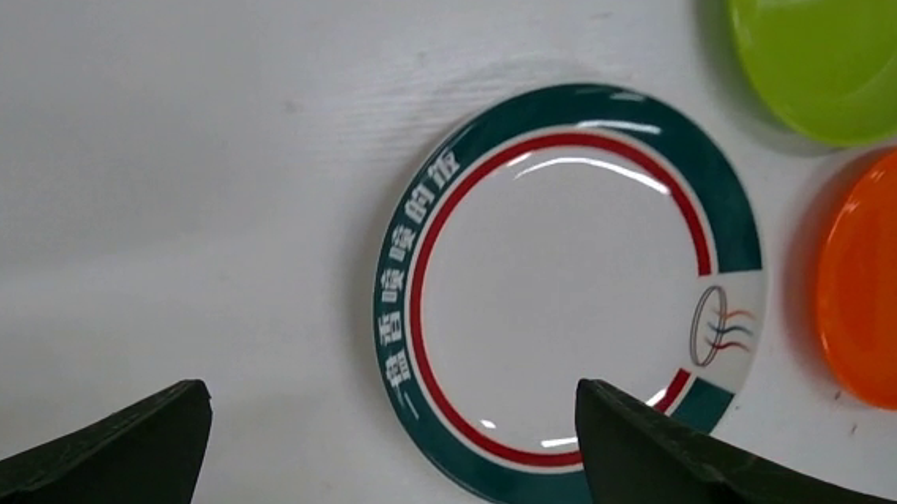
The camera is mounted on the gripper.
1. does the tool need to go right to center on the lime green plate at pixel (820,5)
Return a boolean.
True
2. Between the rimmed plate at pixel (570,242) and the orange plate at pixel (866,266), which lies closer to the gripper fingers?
The rimmed plate
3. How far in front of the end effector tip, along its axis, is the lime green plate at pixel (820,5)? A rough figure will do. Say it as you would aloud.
Nine inches
